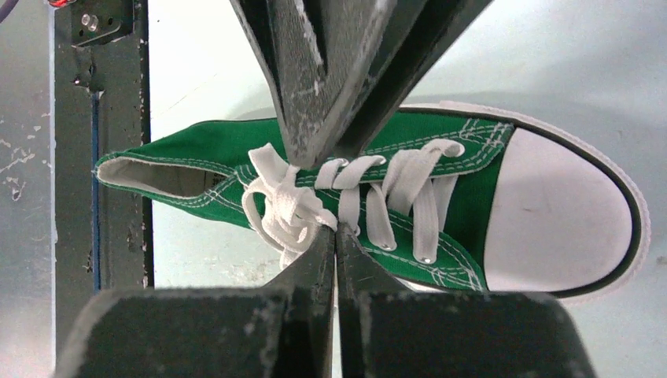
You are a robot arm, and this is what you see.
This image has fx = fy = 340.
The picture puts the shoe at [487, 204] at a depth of 5.4 inches.
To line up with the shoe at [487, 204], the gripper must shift right.
